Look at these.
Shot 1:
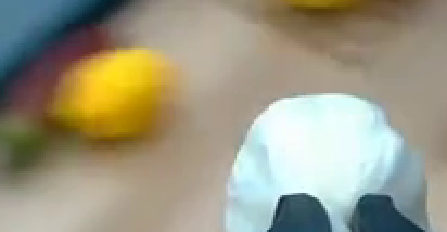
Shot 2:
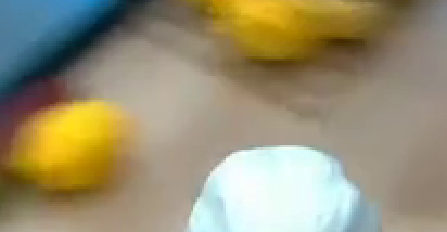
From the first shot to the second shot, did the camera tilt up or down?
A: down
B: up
B

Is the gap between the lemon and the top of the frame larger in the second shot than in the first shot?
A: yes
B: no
A

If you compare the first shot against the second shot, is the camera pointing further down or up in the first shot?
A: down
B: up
A

